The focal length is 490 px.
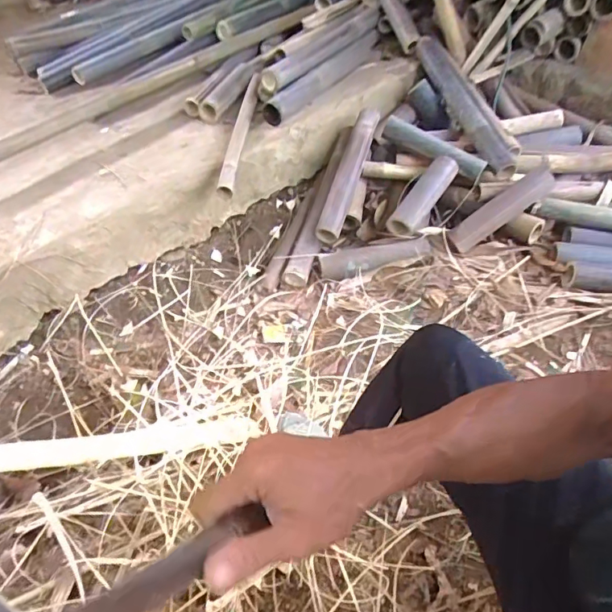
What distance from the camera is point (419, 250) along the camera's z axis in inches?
56.07

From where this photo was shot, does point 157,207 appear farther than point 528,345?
Yes

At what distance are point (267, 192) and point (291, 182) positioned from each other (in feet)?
0.302

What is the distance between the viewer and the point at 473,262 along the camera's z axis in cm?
144.0

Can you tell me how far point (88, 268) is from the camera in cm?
129.9

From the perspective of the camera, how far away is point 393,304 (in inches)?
51.87

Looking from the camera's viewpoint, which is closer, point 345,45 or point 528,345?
point 528,345

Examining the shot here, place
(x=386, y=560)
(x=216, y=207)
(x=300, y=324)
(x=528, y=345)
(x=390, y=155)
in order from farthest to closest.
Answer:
(x=390, y=155), (x=216, y=207), (x=300, y=324), (x=528, y=345), (x=386, y=560)

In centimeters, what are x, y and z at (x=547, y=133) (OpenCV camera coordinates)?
(84.4, -60.2, 170.8)

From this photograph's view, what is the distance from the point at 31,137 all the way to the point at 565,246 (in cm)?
149.9

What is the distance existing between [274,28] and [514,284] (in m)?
1.306

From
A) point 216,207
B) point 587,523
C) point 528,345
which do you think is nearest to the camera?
point 587,523

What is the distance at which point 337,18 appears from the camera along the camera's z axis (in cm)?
192.7

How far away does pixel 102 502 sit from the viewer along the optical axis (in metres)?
0.963

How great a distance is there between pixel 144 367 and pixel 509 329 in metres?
0.930

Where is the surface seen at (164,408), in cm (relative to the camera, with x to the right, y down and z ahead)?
(-31.5, 22.9, 109.6)

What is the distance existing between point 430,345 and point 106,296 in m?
0.993

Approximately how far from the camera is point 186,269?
1431 millimetres

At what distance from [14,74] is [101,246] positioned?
3.914 ft

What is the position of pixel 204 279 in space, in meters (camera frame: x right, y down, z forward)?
(-0.294, -0.076, 1.423)

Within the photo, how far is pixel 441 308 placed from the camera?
4.359ft

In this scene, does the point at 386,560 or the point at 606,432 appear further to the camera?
the point at 386,560

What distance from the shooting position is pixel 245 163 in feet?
4.845
